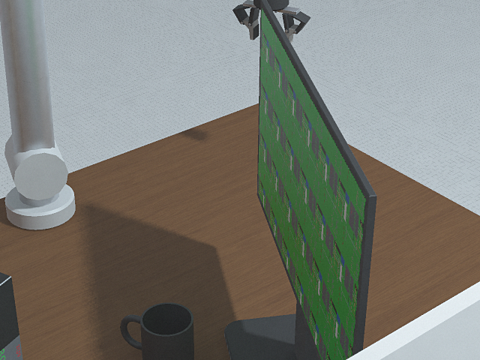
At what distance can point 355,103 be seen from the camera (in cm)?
399.1

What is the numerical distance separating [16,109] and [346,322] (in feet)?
2.478

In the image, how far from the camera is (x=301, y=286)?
1.298 m

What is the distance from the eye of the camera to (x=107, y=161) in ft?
6.226

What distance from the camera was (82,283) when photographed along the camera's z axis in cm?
157.7

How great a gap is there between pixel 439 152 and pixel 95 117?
4.277 feet

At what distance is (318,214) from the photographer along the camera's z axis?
116.9 centimetres

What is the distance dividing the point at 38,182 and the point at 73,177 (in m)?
0.190

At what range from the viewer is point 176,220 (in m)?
1.730

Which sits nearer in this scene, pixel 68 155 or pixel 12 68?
pixel 12 68

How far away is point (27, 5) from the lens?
4.986 feet

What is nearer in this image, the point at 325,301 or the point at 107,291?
the point at 325,301

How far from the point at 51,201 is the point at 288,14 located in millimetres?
508

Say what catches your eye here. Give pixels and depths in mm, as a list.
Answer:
- mug [165, 325]: 1423 mm

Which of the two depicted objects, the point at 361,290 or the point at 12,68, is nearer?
the point at 361,290

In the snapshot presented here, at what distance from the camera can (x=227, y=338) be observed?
1451 millimetres

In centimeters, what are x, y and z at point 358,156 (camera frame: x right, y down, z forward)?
(22.6, -4.5, 192.1)

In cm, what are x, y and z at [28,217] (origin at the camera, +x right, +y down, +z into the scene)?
(-35.2, 6.2, 168.2)
